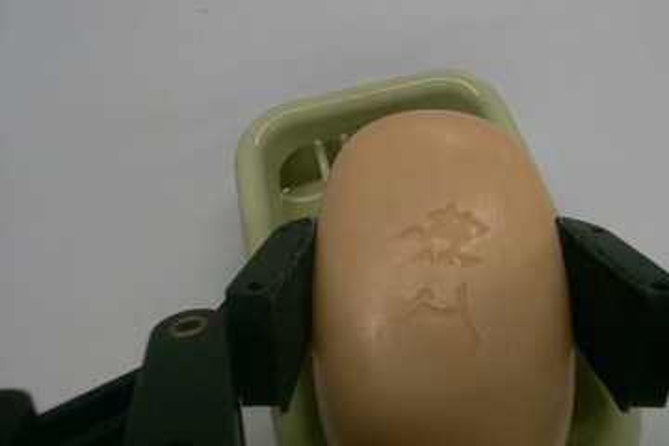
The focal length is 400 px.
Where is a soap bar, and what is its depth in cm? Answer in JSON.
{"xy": [445, 346], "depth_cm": 7.2}
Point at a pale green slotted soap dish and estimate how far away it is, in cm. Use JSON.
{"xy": [294, 138], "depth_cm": 12.7}
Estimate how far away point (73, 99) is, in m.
0.166
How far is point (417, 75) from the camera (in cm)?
12.8
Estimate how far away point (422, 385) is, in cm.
7.0
